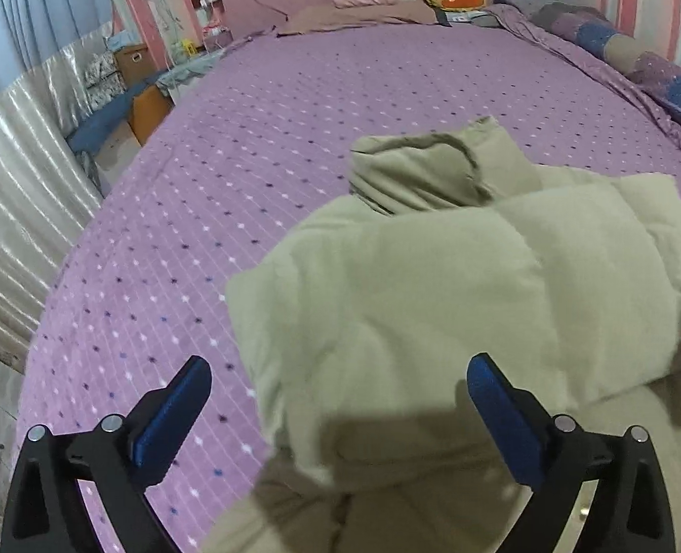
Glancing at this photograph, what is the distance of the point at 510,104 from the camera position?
0.48 meters

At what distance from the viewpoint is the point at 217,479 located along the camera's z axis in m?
0.22

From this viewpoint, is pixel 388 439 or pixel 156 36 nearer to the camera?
pixel 388 439

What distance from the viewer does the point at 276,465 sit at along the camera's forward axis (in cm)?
17.3

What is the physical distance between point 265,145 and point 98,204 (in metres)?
1.27

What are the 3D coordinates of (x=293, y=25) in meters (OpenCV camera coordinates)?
(-0.206, -1.138, 1.065)

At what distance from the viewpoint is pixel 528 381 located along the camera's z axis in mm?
129

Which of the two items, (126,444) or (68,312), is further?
(68,312)

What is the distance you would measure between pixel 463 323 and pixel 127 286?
1.360ft

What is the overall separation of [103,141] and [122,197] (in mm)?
1090

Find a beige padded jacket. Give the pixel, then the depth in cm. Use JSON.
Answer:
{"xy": [464, 303], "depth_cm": 15.5}

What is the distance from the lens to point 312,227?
0.969 feet

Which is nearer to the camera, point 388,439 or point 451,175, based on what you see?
point 388,439

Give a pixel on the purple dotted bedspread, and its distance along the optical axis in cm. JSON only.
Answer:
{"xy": [262, 151], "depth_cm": 47.9}

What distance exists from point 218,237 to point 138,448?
353mm

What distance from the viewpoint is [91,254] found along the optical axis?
1.371 ft

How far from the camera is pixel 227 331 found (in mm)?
303

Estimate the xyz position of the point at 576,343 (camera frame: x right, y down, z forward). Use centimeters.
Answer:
(12.4, 3.5, 12.6)

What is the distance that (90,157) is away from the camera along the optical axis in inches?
41.53
